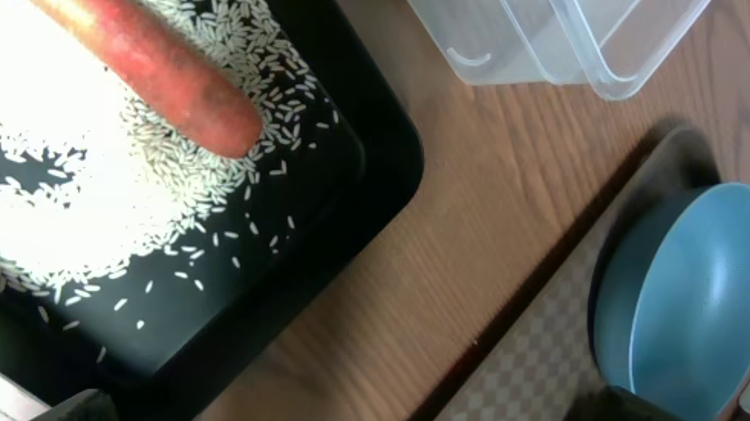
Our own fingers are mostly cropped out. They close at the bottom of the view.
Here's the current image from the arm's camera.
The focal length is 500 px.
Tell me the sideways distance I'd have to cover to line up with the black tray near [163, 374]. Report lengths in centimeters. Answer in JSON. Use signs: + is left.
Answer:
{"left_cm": 8.8}
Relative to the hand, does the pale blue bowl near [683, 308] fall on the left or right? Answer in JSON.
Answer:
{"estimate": "right"}
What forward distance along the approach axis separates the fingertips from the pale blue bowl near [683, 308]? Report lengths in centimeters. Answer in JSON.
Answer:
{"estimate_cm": 29.0}
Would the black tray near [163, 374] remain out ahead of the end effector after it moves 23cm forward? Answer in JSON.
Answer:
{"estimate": false}
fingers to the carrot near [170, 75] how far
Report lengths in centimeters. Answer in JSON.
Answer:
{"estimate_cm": 15.0}
